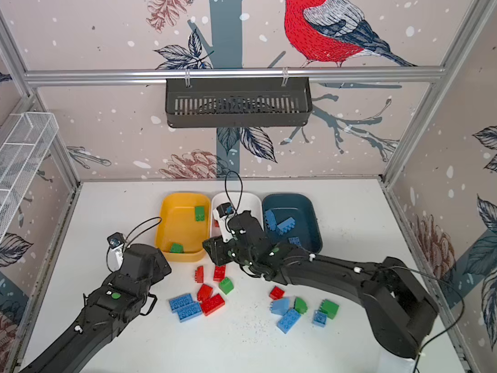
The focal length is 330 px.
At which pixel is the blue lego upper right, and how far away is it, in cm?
(271, 220), 107.2 cm
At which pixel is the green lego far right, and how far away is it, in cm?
(325, 305), 89.5 cm
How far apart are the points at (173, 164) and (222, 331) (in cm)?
63.3
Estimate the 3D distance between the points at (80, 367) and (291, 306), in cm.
59.9
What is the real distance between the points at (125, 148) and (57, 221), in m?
0.359
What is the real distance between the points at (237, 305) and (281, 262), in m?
0.324
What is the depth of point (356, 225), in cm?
109.7
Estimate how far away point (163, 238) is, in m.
1.055
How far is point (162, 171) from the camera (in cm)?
125.4
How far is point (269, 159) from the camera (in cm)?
122.2
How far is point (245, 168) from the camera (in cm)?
124.6
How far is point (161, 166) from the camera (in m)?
1.234
